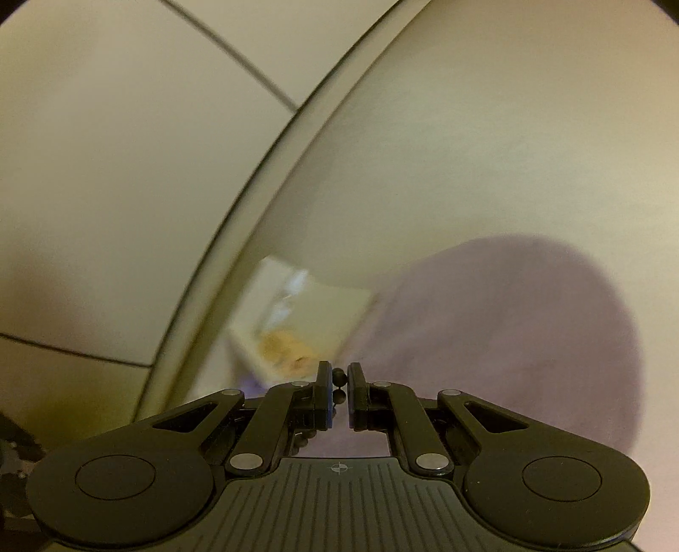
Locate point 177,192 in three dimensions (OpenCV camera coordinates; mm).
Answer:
(-284, -179, 495)

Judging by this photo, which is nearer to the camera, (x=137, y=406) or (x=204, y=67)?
(x=204, y=67)

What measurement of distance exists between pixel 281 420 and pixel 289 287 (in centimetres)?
40.1

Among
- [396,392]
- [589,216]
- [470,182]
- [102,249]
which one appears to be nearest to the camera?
[396,392]

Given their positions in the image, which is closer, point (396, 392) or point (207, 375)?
point (396, 392)

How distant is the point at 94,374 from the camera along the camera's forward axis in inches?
20.62

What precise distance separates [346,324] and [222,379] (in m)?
0.234

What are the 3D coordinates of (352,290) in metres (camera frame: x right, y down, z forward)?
(0.024, -0.003, 0.446)

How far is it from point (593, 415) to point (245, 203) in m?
0.645

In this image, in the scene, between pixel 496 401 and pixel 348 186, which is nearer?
pixel 496 401

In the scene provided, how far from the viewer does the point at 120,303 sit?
1.679ft

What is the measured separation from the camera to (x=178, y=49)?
346 millimetres

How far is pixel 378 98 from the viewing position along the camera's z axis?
523mm

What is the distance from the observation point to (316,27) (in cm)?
46.3

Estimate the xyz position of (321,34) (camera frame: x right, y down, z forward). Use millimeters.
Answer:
(-30, -520, 479)

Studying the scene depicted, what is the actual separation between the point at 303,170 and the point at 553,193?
0.434 m

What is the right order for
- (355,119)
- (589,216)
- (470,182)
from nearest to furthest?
(589,216) < (470,182) < (355,119)

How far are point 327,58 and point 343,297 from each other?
0.498 meters

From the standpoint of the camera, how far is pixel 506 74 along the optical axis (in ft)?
1.288

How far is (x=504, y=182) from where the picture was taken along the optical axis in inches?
14.43

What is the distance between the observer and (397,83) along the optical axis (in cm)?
51.0

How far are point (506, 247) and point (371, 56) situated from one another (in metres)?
0.518

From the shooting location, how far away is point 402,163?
45.9cm
